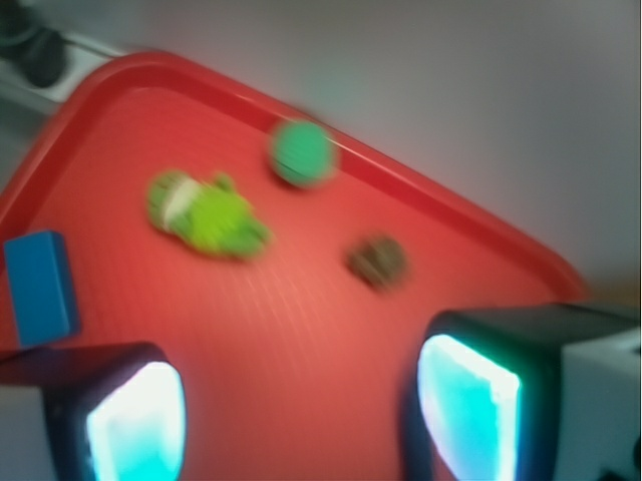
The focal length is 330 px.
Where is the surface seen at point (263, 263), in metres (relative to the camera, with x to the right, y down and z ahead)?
(-0.027, 0.012, 0.216)

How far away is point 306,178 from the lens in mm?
207

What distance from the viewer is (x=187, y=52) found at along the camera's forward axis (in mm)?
216

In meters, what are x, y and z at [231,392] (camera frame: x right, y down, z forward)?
(-0.044, 0.088, 0.195)

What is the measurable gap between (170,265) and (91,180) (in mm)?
73

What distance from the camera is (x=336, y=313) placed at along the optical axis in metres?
0.219

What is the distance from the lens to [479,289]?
247 millimetres

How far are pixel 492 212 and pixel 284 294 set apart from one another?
0.175 metres

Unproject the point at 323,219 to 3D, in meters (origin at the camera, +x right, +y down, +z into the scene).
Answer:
(0.013, -0.018, 0.231)

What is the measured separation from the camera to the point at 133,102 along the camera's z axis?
0.710 ft

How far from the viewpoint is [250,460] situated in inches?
7.46

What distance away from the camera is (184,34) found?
206 mm

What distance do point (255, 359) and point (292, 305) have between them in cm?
4.0

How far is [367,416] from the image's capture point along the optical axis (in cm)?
21.0

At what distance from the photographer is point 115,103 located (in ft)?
0.698

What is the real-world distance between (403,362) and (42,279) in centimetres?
22.5

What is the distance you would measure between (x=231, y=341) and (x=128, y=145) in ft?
0.465

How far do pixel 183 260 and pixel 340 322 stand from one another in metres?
0.109
